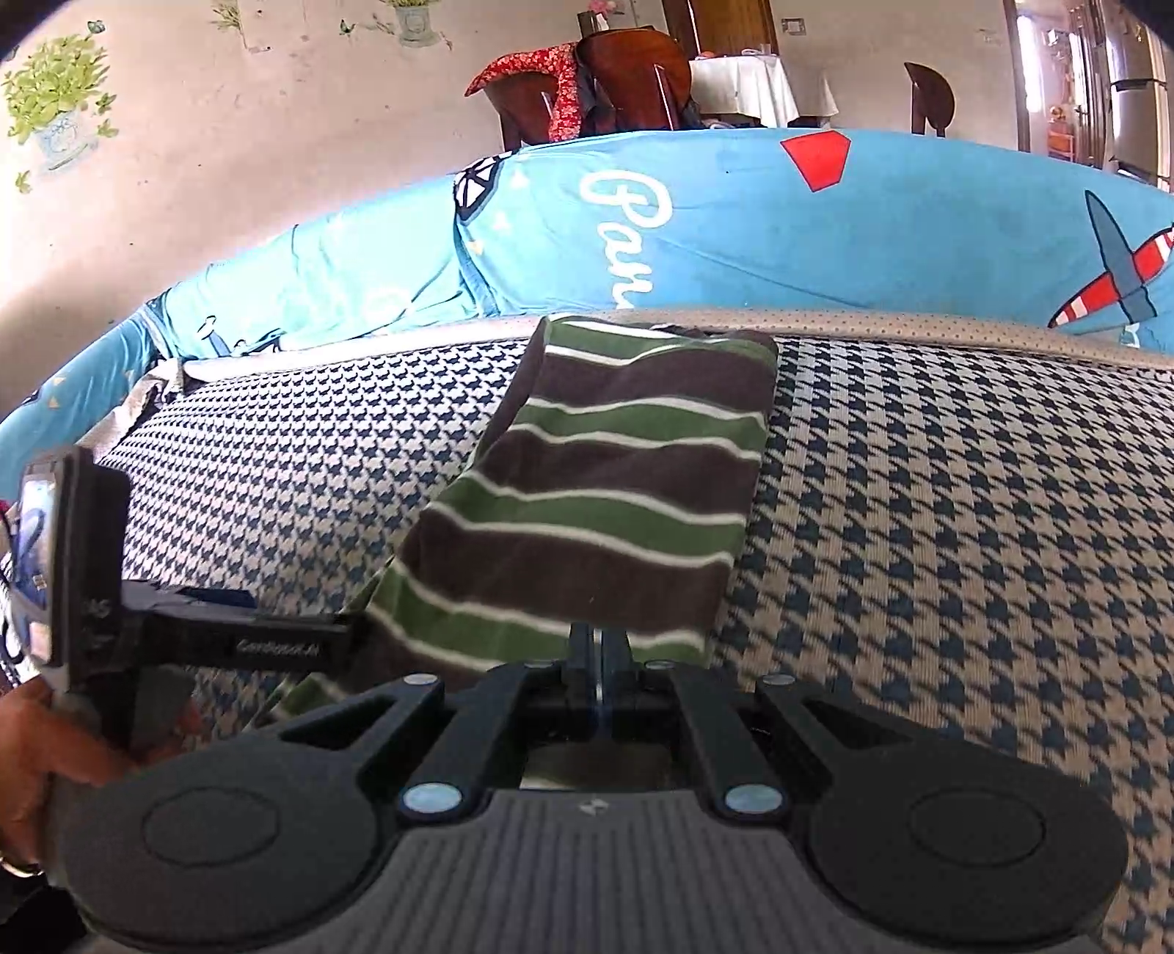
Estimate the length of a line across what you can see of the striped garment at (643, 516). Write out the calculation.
Real size ~ 16.0 cm
Opposite edges: (459, 476), (743, 538)
Apparent size = sqrt((743 - 459)**2 + (538 - 476)**2) = 291 px
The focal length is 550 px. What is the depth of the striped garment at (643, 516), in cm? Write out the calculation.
Distance from the camera = focal length * real size / apparent size = 550 * 16.0 / 291 = 30.2 cm
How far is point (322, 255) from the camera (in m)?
0.568
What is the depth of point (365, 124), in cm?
131.0
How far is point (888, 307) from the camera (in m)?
0.392
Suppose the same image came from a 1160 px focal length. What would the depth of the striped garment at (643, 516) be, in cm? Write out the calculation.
Distance from the camera = focal length * real size / apparent size = 1160 * 16.0 / 291 = 63.8 cm
